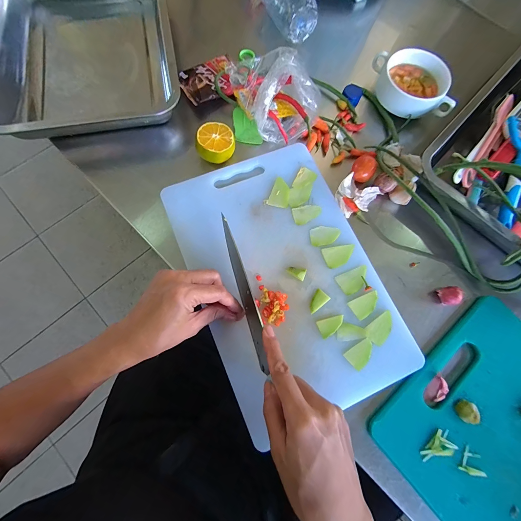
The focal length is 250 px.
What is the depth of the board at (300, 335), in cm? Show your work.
Endpoints: (249, 158), (346, 408)
True span ≈ 35.8 cm
Apparent span = √((346 − 249)² + (408 − 158)²) = 268 px
Distance = focal length × true span / apparent span = 250 × 35.8 / 268 = 33.4 cm
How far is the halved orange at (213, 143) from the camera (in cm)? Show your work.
Endpoints: (215, 122), (215, 164)
True span ≈ 6.1 cm
Apparent span = 164 − 122 = 42 px
Distance = focal length × true span / apparent span = 250 × 6.1 / 42 = 36.3 cm
